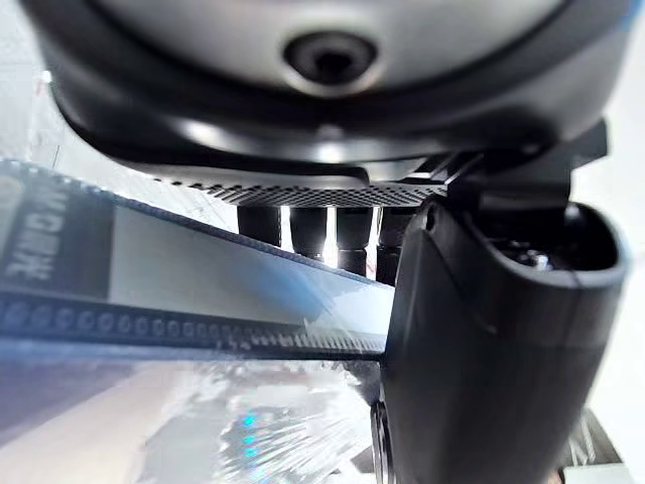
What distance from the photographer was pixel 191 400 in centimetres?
6.1

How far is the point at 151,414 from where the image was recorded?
2.31 inches

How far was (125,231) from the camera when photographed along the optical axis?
0.06 m

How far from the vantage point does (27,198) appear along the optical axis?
0.168ft

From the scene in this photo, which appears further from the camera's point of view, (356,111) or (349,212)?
(349,212)

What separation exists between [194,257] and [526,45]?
0.07m

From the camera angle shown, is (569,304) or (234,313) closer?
(569,304)

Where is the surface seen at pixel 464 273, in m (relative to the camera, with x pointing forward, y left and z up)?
(0.048, -0.021, -0.002)

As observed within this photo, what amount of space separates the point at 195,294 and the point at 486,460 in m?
0.06

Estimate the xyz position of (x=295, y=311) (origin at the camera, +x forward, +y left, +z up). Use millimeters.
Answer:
(77, 10, -13)

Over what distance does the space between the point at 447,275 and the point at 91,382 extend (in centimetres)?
6.1

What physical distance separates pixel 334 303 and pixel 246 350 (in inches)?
1.39

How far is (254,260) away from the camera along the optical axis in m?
0.08

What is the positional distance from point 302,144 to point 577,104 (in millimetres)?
43

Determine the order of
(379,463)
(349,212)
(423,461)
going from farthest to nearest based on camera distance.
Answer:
(349,212) > (379,463) > (423,461)

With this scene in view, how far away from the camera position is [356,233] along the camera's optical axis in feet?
0.42

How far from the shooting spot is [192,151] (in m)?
0.05

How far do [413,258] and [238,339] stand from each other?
3.9 cm

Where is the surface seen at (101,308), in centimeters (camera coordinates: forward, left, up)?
(4.8, 3.8, -0.8)

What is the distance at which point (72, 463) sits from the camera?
5.8 cm

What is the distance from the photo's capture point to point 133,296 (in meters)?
0.05

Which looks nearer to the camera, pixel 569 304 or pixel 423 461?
pixel 569 304

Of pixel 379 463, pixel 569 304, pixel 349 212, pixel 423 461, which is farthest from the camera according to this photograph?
pixel 349 212
